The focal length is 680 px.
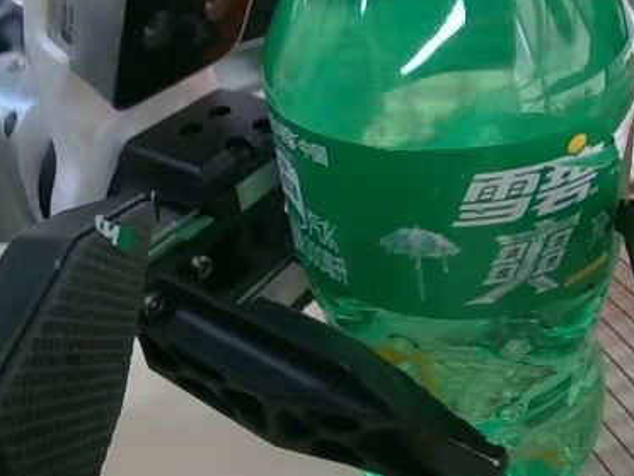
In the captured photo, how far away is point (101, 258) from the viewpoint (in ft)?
0.265

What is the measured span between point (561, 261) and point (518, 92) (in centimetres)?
3.0

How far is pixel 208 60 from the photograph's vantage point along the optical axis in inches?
5.75

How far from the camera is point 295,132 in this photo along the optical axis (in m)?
0.100

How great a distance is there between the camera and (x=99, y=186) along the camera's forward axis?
0.157 m

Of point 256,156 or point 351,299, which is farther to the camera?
point 256,156

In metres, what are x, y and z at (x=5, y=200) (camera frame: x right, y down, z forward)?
(-0.094, -0.012, 0.205)

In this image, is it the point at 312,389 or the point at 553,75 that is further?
the point at 312,389

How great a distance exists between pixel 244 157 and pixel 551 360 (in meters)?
0.073

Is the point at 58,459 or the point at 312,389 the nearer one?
the point at 58,459

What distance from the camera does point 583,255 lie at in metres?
0.102

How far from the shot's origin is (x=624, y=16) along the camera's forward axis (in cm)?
9.0

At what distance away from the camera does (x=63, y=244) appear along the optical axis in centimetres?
7.5

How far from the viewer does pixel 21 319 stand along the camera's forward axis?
6.5cm

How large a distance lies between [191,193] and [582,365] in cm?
8.3

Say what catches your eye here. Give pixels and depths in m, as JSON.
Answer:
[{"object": "bottle", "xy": [459, 157], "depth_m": 0.085}]

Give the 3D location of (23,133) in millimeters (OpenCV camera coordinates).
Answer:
(-80, -28, 183)
